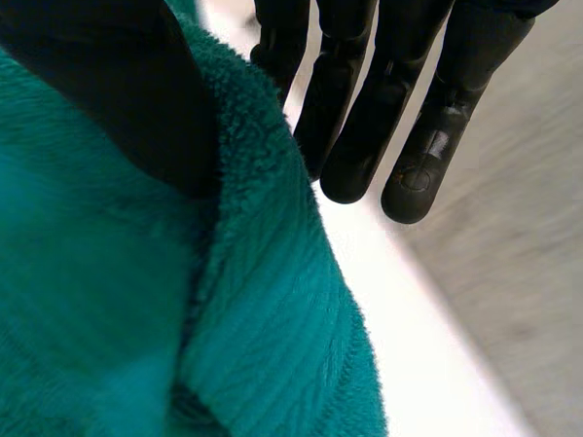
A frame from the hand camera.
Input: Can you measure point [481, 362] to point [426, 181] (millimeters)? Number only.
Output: 553
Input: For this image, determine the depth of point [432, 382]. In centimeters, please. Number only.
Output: 40.9
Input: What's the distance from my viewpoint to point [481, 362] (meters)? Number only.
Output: 0.564
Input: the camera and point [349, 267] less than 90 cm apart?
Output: yes
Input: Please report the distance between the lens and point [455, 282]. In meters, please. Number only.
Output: 0.589
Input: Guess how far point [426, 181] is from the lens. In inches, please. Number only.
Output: 4.6
